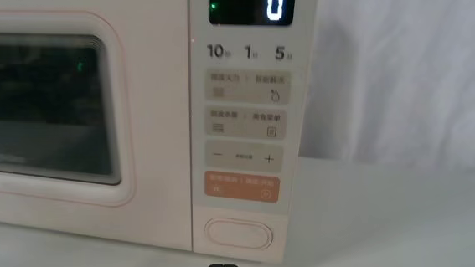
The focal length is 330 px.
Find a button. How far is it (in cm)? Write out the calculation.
Pixel: (239, 233)
Edges: (204, 229), (272, 237)
Apparent span = sqrt((272 - 204)^2 + (237 - 229)^2) = 68 px
Real span: about 5.8 cm
Depth = focal length * real span / apparent span = 330 * 5.8 / 68 = 28.1 cm
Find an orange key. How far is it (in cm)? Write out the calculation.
Pixel: (242, 187)
Edges: (205, 183), (279, 190)
Apparent span = sqrt((279 - 205)^2 + (190 - 183)^2) = 74 px
Real span: about 5.8 cm
Depth = focal length * real span / apparent span = 330 * 5.8 / 74 = 25.9 cm
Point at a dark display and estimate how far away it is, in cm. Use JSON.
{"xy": [251, 5], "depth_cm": 20.3}
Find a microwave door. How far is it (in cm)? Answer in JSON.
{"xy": [64, 108], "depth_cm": 26.9}
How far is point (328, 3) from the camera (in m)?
0.490
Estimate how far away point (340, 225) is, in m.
0.361
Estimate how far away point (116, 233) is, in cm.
31.0
